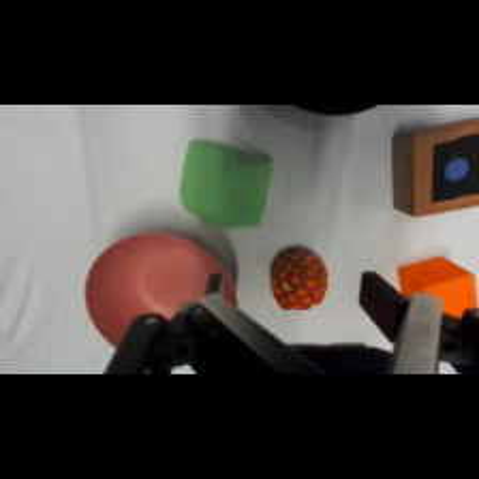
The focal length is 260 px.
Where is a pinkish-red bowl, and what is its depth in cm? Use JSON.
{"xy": [152, 287], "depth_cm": 35.9}
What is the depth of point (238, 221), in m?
0.295
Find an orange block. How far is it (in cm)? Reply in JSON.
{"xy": [439, 285], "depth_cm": 29.7}
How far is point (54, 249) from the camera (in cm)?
34.6
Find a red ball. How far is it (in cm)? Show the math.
Pixel: (298, 279)
Edges: (298, 246), (298, 308)
Size in the image = 308 - 246 = 62 px
Actual size ~ 7.6 cm
Distance from the camera = focal length * actual size / size in the image = 260 * 7.6 / 62 = 31.9 cm
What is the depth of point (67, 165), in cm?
31.1
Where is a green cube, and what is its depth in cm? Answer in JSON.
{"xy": [223, 182], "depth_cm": 26.9}
